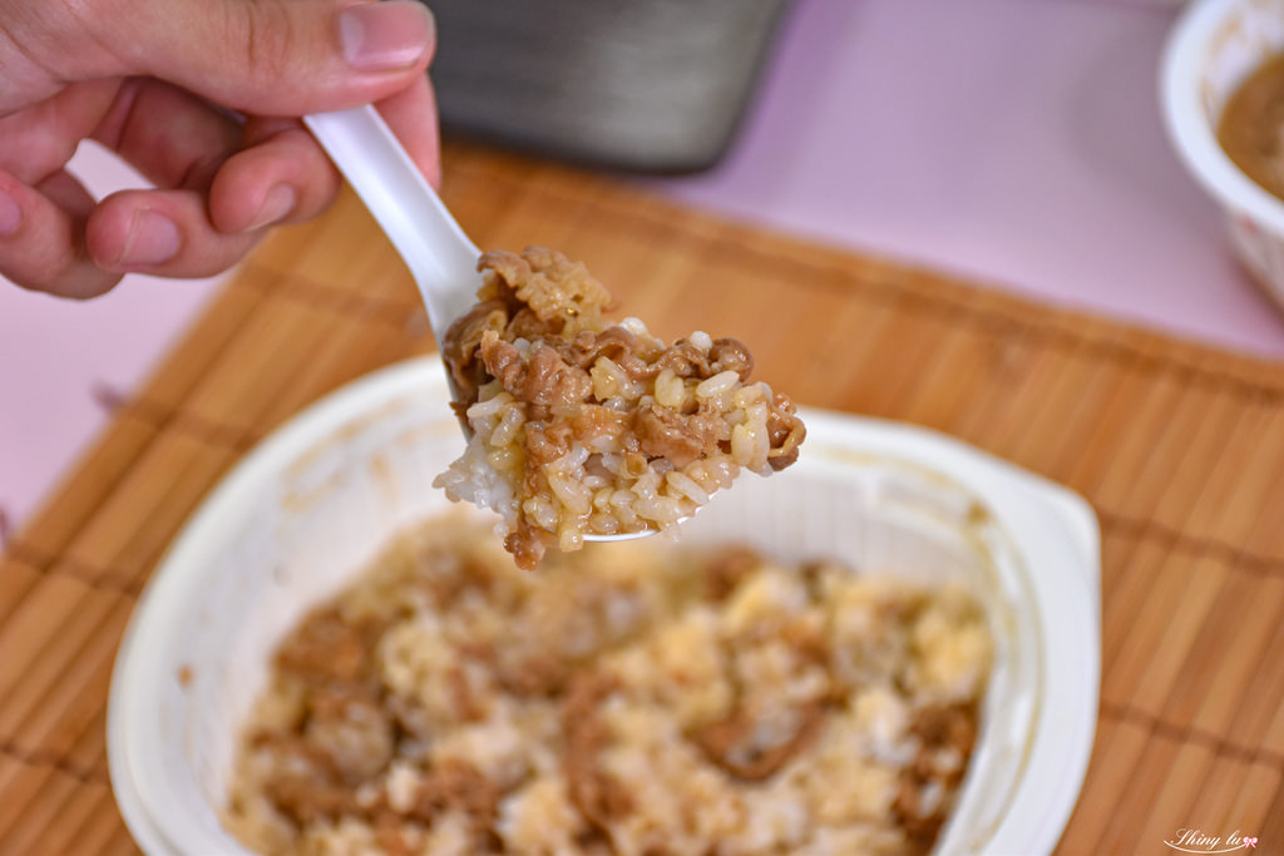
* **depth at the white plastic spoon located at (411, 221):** 339 mm
